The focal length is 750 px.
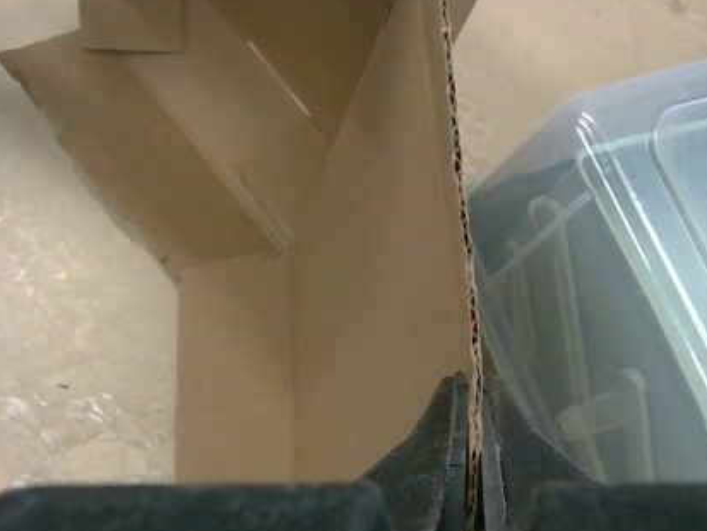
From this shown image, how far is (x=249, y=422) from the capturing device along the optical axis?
39.6 cm

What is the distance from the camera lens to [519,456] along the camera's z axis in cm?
9.6

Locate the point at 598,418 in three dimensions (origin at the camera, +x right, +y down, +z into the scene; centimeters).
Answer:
(9.6, 6.1, 28.3)

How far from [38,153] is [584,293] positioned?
312 millimetres

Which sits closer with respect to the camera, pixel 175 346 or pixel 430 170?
pixel 430 170

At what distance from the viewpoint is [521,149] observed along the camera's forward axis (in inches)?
11.16

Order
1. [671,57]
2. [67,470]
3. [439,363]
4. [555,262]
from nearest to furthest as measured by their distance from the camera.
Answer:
[439,363] < [555,262] < [67,470] < [671,57]

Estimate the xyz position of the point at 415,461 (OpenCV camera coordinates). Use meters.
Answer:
(0.008, 0.025, 0.096)

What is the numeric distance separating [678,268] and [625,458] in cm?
8.5

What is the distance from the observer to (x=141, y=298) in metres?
0.418

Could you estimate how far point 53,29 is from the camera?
463 mm

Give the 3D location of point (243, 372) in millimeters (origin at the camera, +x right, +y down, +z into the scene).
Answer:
(-54, 55, 404)

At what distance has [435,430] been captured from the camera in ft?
0.355

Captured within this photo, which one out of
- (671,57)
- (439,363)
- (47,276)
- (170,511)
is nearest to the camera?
(170,511)

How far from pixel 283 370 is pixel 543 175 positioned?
194 mm

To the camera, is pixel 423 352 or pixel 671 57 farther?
pixel 671 57

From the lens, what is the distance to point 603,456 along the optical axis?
0.940 ft

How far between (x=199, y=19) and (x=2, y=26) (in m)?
0.107

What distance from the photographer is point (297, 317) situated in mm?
409

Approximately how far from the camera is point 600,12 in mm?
541

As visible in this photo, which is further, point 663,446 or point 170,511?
point 663,446

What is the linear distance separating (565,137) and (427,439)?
17.8 centimetres

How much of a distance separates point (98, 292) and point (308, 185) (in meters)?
0.123
